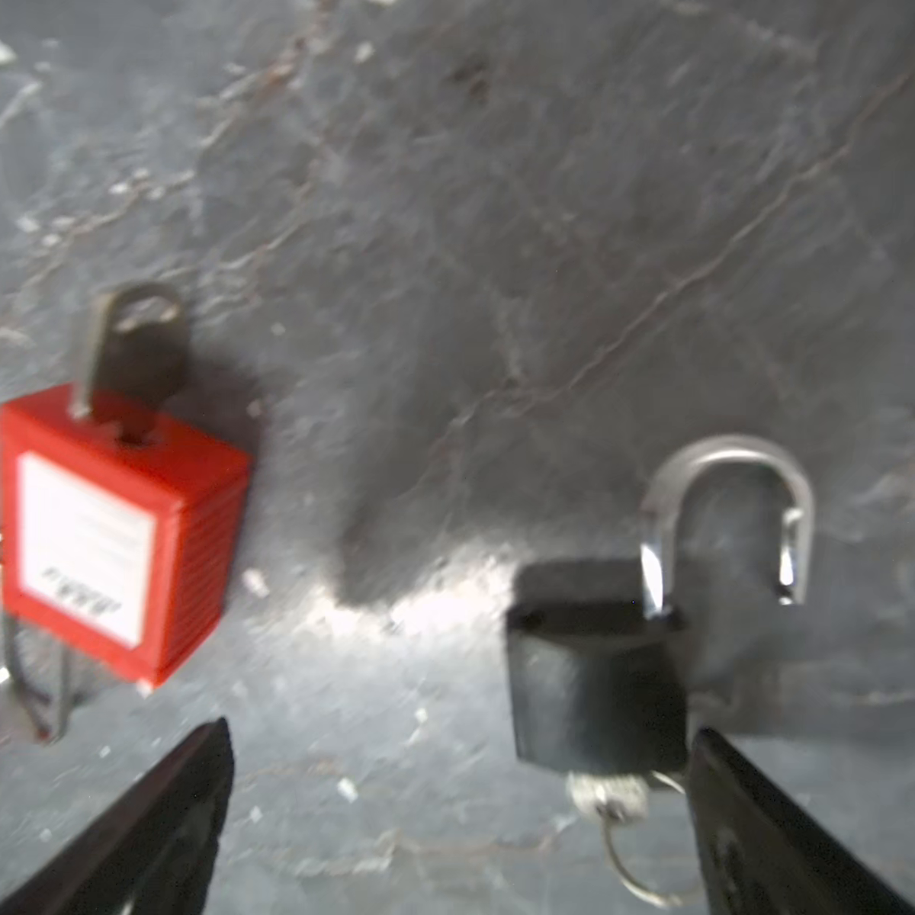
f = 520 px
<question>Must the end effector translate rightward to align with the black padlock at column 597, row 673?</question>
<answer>Yep</answer>
